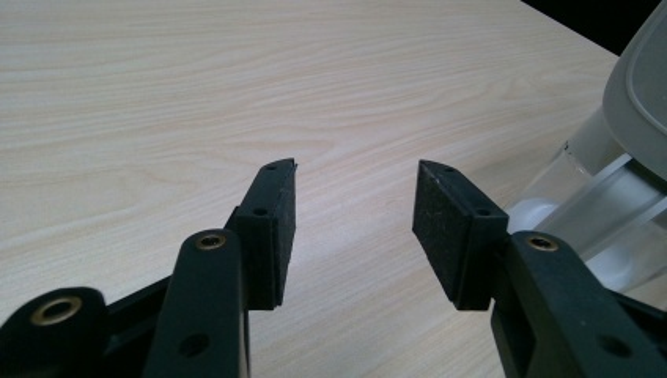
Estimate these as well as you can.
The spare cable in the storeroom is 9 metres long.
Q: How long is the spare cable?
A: The spare cable is 9 metres long.
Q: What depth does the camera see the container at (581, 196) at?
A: About 0.130 metres.
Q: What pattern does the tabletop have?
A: Woodgrain
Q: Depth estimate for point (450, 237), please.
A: About 0.085 metres.
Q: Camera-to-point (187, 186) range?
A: About 0.187 metres.
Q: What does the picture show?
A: A black two-fingered gripper is open above a pale wood-look surface, with a partly visible grey, white and clear object on the right.
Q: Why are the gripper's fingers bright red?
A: The gripper's fingers are black, not bright red.
